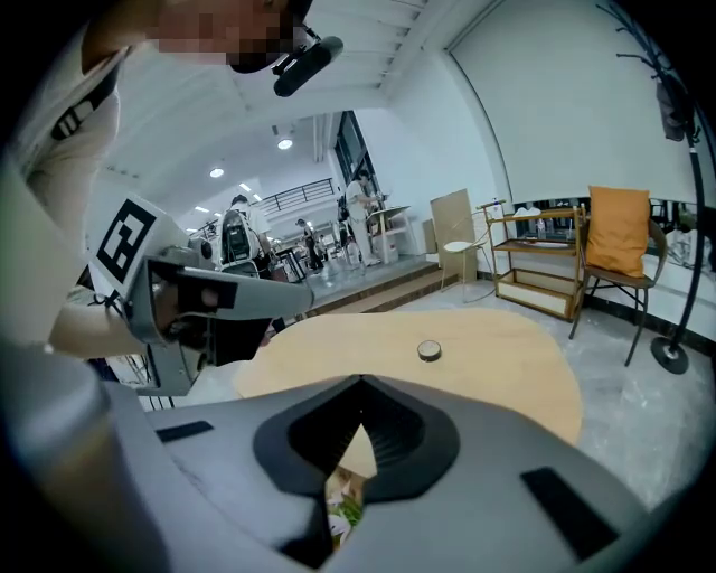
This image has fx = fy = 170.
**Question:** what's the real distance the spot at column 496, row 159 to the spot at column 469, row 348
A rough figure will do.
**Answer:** around 178 cm

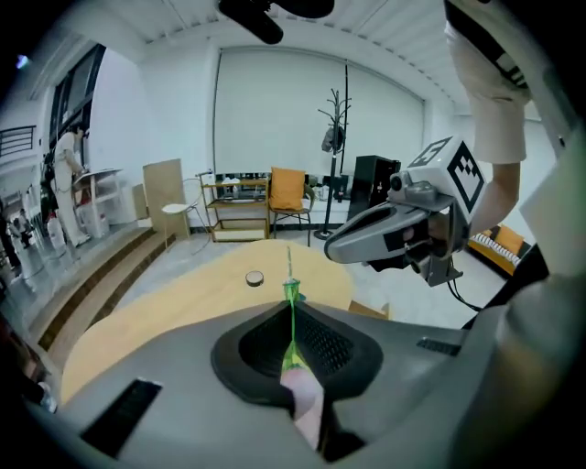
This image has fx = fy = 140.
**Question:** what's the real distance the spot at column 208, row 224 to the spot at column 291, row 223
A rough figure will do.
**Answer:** around 113 cm

